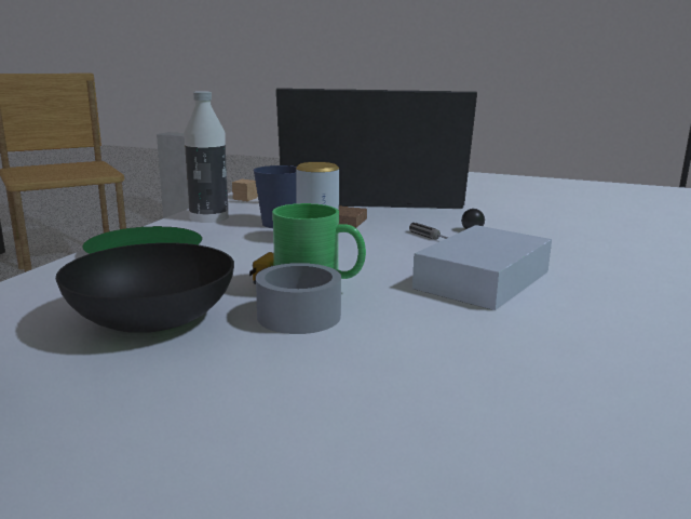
estimated depth of the box near (482, 266) ... 0.742 m.
direct distance the box near (482, 266)–the bowl near (146, 280) ... 0.406 m.
the bowl near (146, 280) distance to camera ... 0.763 m.
the ball near (472, 218)–the mug near (312, 237) distance ... 0.396 m.
sensor-to-ball near (472, 218) distance ... 1.043 m.
depth of the mug near (312, 237) ... 0.739 m.
the surface at (382, 136) distance from lens ... 1.152 m.
